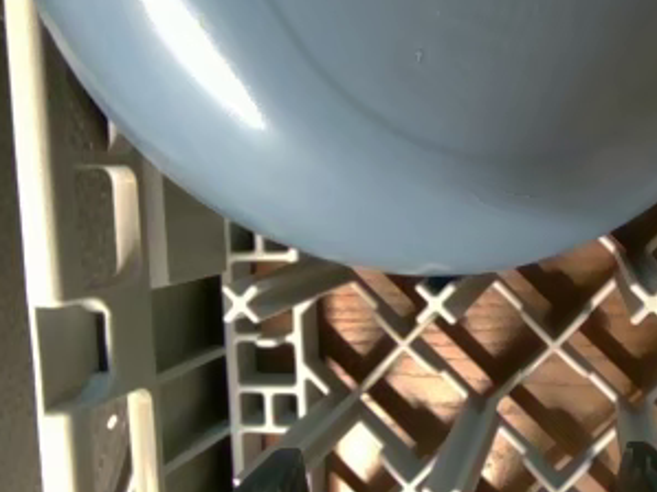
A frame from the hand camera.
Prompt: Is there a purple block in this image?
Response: nope

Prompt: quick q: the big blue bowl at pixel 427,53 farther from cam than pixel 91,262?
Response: nope

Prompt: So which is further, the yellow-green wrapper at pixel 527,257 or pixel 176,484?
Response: no yellow-green wrapper visible

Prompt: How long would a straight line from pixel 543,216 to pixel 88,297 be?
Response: 0.133 metres

